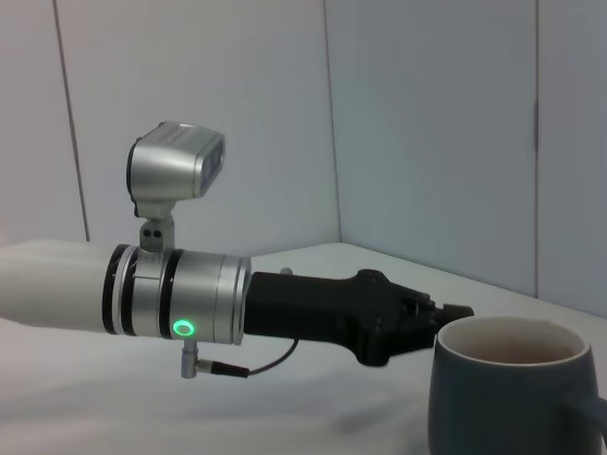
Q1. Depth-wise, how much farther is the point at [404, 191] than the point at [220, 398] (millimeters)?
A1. 366 mm

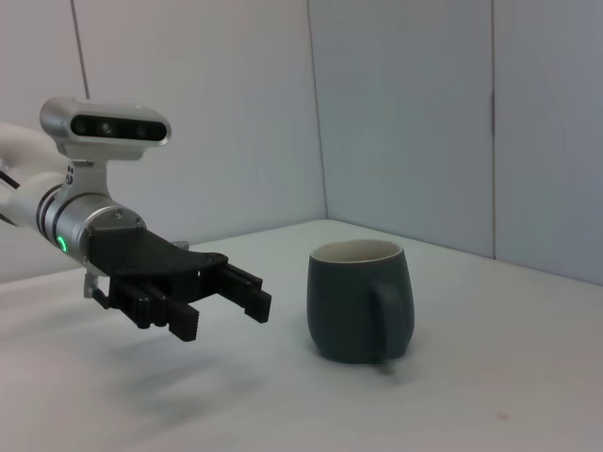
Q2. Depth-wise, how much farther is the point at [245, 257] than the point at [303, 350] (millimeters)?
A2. 328 mm

